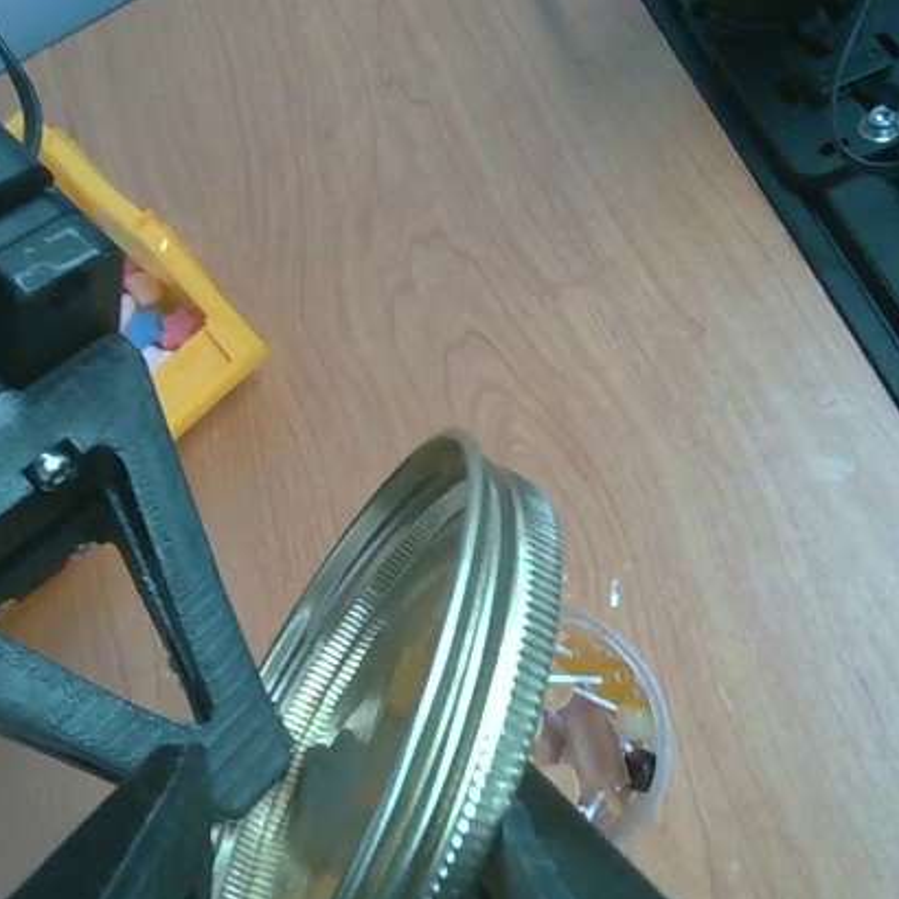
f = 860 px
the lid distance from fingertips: 0.7 inches
